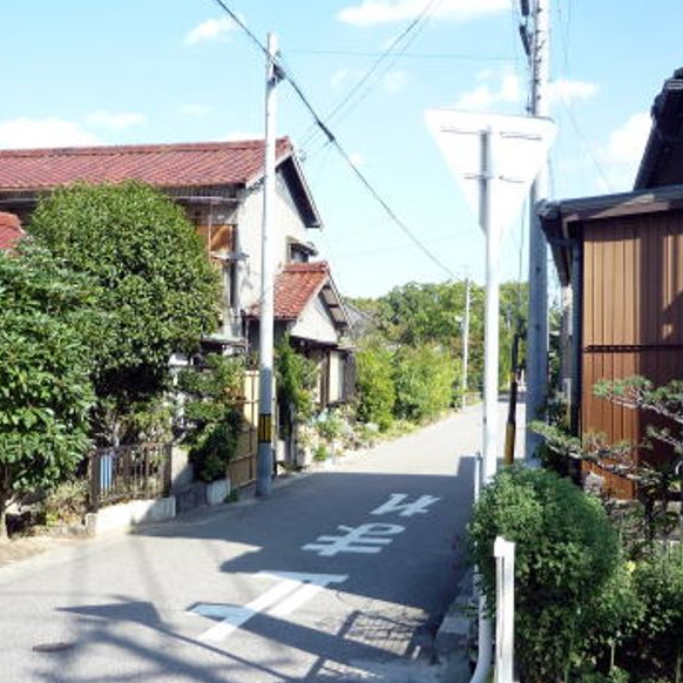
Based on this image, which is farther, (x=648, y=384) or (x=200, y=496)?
(x=200, y=496)

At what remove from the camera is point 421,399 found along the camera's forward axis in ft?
128

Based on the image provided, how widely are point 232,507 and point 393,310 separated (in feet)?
203

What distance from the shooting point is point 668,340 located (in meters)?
8.48

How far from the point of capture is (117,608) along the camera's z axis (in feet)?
27.9

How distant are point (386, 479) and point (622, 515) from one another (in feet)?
43.6

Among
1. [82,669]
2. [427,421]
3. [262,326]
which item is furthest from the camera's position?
[427,421]

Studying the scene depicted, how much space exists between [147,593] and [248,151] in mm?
16559

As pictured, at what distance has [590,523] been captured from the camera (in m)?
5.31

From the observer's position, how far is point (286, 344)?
21.4 meters

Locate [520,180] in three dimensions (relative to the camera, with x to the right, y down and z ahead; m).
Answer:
(1.00, -0.90, 5.18)

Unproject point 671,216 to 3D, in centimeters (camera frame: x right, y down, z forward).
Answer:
(300, -114, 844)

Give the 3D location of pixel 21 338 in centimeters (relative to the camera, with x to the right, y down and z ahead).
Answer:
(-354, -3, 1031)

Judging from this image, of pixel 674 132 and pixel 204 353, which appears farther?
pixel 204 353

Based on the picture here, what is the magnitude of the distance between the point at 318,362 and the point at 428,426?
44.9 ft

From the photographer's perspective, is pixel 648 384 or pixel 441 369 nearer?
pixel 648 384

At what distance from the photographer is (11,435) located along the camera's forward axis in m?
10.4

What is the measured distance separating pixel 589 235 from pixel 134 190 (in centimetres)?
787

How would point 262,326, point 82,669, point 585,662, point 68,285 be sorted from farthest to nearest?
point 262,326 > point 68,285 > point 82,669 > point 585,662

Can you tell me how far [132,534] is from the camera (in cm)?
1267

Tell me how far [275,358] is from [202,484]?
227 inches

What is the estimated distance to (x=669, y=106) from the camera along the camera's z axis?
30.8ft

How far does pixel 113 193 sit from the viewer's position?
14.0 metres
